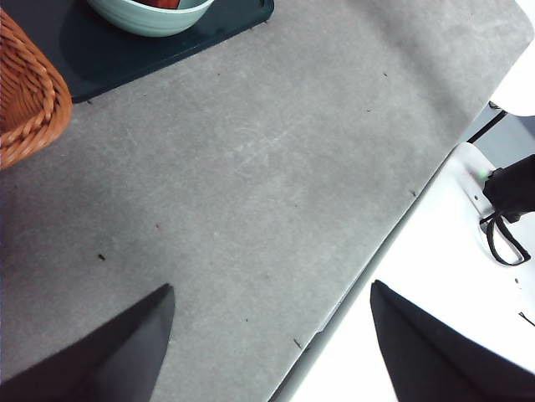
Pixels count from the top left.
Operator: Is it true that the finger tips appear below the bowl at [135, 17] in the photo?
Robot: yes
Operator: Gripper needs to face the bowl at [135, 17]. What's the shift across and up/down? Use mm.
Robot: 105 mm to the left, then 100 mm up
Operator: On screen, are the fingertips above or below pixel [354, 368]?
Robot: above
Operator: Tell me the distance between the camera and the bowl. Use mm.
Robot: 286 mm
